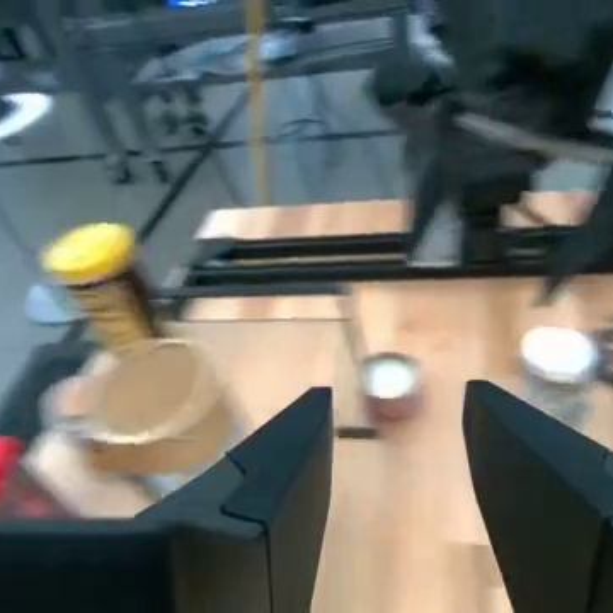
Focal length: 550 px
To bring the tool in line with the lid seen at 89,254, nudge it left.
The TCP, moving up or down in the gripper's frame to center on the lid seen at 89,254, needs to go 1.0 inches down.
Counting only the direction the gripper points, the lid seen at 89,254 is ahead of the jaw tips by 8.9 inches.
